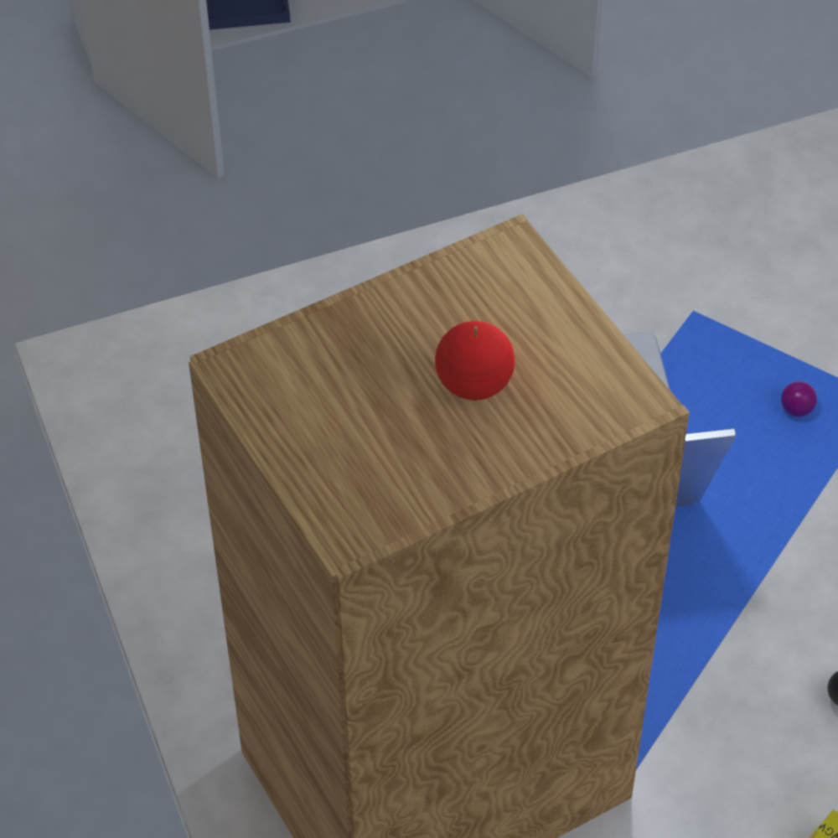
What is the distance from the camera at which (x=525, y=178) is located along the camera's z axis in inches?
144.69

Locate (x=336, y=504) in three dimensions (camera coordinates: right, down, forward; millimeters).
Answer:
(-61, 64, 1607)

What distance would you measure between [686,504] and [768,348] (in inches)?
9.91

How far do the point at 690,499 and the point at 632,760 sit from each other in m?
0.368

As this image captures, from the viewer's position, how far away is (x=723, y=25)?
3.912 meters

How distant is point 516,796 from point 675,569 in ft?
1.338

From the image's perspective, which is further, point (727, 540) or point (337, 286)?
point (337, 286)

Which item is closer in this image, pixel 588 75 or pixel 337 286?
pixel 337 286

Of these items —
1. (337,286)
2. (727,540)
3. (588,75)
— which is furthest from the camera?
(588,75)

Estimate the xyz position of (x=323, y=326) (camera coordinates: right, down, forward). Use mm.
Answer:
(-76, -73, 1716)

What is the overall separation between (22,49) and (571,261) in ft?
5.395

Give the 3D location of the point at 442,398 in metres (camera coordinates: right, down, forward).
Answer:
(0.018, -0.016, 1.670)

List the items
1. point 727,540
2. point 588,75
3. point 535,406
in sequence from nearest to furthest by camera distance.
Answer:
point 535,406 → point 727,540 → point 588,75

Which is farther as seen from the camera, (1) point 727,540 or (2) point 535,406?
(1) point 727,540

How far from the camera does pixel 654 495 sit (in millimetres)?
1724

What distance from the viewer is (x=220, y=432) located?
5.555ft

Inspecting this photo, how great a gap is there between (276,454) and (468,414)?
15.0 cm

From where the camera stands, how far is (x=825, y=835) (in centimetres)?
207.2

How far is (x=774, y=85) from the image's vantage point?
381.3 centimetres

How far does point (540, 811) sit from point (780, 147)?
1.021 metres

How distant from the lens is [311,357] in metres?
1.696

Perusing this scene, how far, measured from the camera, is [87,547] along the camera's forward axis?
2328 millimetres

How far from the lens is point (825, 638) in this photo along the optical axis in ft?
7.387
